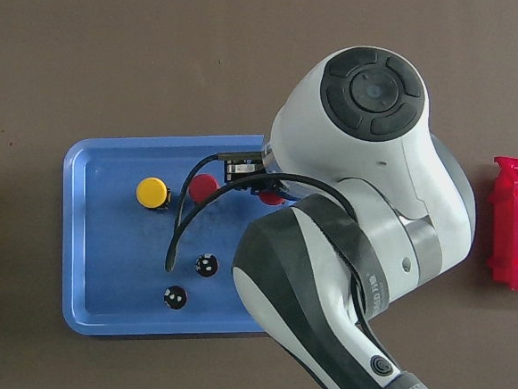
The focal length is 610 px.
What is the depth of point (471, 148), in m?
0.86
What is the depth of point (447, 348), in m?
0.83
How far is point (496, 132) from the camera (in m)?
0.87
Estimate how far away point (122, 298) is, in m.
0.84
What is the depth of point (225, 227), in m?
0.85
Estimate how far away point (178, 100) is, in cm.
87.7
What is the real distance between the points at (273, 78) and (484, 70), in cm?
30.4
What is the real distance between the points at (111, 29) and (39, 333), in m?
0.44
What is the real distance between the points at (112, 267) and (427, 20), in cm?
57.3
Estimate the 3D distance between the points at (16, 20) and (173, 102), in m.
0.26
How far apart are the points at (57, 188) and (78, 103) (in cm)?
12.8
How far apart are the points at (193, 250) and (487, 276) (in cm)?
40.7
